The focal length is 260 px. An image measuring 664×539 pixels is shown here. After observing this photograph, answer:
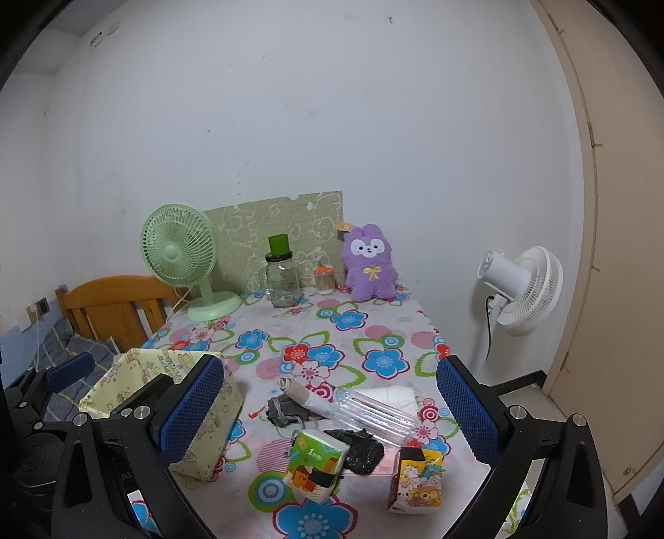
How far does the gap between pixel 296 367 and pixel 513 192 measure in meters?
0.892

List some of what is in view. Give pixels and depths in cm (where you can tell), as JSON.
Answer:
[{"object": "clear plastic packet", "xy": [374, 415]}, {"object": "purple plush rabbit", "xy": [372, 263], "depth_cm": 65.7}, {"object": "white folded tissue", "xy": [394, 394], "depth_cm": 31.0}, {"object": "rolled white cloth", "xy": [303, 394], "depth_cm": 28.4}, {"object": "yellow patterned box", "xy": [137, 373], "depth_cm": 32.7}]

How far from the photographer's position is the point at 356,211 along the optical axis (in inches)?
28.91

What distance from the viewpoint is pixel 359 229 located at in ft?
2.389

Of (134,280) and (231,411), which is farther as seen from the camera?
(134,280)

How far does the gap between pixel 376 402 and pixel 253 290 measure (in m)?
0.628

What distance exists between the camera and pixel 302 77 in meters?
0.578

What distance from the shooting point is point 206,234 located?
54.8 cm

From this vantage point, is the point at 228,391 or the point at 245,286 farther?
the point at 245,286

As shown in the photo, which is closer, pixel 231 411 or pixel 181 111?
pixel 231 411

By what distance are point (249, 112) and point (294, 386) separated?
0.750 meters

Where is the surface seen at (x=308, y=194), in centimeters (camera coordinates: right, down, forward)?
(-6.3, -26.4, 71.6)

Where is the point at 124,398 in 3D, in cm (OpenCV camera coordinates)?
(-32.9, 18.3, 27.9)

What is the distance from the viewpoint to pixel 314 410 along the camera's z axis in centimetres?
29.5

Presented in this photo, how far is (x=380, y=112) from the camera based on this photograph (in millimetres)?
623

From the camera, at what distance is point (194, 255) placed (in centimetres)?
55.0

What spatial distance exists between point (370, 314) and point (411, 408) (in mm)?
315

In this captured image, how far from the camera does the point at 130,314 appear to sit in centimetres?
81.3
